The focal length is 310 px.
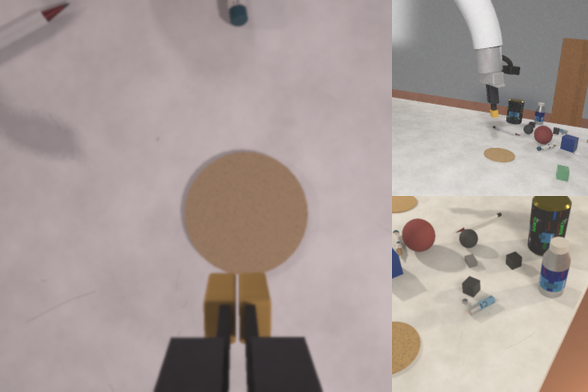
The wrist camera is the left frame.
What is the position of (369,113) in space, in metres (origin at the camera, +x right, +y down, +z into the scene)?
(0.137, -0.065, 0.228)

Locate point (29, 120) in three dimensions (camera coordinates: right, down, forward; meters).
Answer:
(-0.128, -0.059, 0.263)

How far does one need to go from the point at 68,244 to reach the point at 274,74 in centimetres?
20.9

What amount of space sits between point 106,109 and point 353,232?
0.708ft

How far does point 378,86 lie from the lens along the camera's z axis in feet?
0.747

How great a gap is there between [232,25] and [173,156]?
11.3 centimetres

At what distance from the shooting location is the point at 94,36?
0.258 meters

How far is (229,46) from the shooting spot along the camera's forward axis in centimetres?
24.4

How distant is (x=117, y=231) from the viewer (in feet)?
0.825

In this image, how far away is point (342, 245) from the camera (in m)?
0.228

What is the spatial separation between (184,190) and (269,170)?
0.222 feet

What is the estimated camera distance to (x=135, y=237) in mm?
249

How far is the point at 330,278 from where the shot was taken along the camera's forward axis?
0.229 m

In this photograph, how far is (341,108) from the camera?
0.231 m

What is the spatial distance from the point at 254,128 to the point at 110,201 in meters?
0.126

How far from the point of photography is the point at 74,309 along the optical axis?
25.4cm

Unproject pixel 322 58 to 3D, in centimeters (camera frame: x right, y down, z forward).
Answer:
(10.0, -10.9, 23.4)
